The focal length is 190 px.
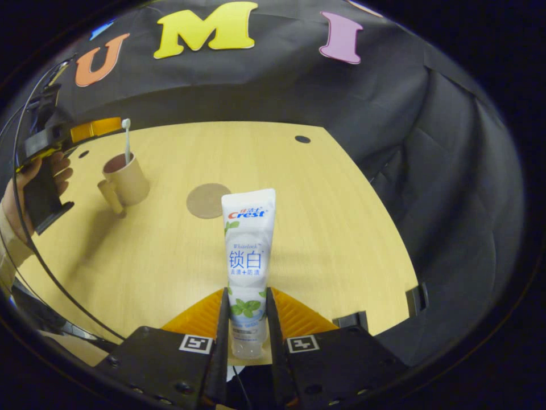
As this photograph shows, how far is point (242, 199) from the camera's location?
0.422ft

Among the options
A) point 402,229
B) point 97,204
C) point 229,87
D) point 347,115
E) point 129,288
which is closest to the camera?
point 129,288

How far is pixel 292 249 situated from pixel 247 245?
0.19 meters

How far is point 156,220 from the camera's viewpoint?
0.930 feet

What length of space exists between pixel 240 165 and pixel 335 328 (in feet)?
1.35

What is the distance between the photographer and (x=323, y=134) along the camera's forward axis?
62.9 cm

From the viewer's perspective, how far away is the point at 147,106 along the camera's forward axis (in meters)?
0.47

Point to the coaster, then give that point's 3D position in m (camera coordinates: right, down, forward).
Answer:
(207, 200), at (-0.126, -0.011, 0.335)

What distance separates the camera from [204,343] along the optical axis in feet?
0.18

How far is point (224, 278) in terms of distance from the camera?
0.786 ft

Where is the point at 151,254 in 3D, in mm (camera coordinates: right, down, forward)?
(-198, 92, 239)

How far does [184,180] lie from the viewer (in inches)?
14.29

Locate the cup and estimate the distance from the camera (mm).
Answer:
(124, 179), 248 mm

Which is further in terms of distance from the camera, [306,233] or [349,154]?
[349,154]

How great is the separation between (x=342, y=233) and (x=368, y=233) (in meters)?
0.07

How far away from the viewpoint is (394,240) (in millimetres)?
338

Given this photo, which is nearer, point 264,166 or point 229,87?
point 264,166

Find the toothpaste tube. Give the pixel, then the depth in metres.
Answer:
(247, 250), 0.116 metres

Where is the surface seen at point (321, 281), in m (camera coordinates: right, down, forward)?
(0.081, 0.136, 0.259)

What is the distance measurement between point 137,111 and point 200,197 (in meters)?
0.56
